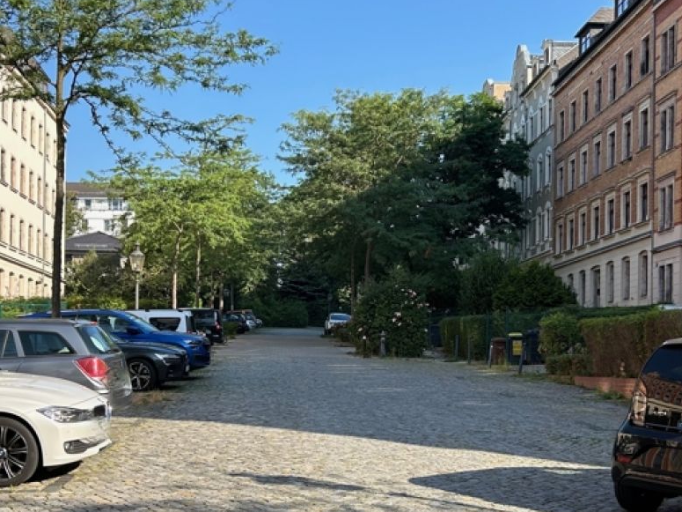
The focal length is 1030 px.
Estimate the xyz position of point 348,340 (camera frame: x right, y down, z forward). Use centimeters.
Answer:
(37, 457, 5517)

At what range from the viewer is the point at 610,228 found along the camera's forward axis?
52.5 m

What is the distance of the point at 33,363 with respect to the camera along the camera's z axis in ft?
43.0

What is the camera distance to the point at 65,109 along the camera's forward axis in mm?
19306

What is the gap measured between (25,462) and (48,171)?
2732 inches

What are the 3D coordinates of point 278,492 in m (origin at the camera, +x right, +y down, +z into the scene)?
(-0.58, 2.20, 9.42)

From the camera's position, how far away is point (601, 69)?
181 feet

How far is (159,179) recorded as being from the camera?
2111 inches

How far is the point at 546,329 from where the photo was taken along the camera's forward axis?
28523mm

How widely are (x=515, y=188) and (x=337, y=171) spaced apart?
19765 millimetres

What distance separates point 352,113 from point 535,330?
2947cm

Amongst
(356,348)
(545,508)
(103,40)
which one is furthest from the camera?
(356,348)

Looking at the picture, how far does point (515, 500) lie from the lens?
9.31 meters

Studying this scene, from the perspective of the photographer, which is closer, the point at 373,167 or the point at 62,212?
the point at 62,212

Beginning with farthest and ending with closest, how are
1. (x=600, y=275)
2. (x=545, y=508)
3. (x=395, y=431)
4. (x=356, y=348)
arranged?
(x=600, y=275) > (x=356, y=348) > (x=395, y=431) > (x=545, y=508)

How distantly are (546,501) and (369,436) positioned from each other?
16.6 ft

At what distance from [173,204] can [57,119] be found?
108 feet

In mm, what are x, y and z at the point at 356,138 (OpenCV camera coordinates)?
(860, -6511, 58535)

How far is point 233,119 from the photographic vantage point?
66.3ft

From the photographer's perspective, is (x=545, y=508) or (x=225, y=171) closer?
(x=545, y=508)

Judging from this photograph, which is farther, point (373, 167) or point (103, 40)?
point (373, 167)

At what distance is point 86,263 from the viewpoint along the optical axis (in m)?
70.0

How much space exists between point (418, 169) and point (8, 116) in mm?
24721
